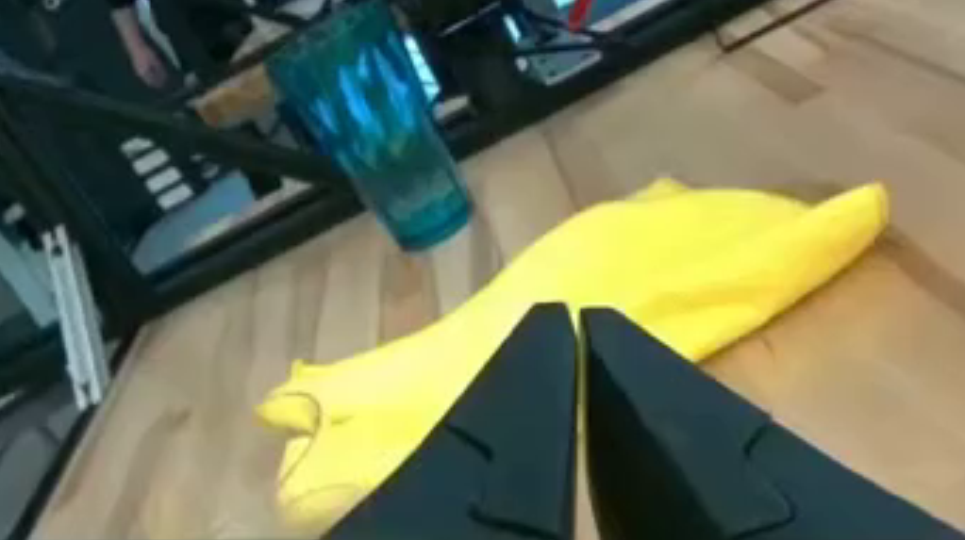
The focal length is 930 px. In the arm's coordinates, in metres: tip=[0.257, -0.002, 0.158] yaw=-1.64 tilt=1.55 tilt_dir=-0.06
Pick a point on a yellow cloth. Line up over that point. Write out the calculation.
Yellow cloth: at (666, 241)
Going straight down, the gripper lands: below the image
Offset right in the image ≈ -0.003 m
Offset up in the image ≈ 0.319 m
Image right, in the arm's axes = (cos(yaw), sin(yaw)) = (cos(-1.64), sin(-1.64)) = (-0.069, -0.998)
Image up, in the arm's axes = (-sin(yaw), cos(yaw)) = (0.998, -0.069)
Move = offset right · image right + offset up · image up = -0.003 · (-0.069, -0.998) + 0.319 · (0.998, -0.069) = (0.319, -0.019) m
Target = tip + move = (0.257, -0.002) + (0.319, -0.019) = (0.576, -0.021) m
Distance to move = √(0.319² + (-0.019)²) = 0.320 m
Lined up already (within 0.02 m)? 0.320 ≥ 0.02, so no
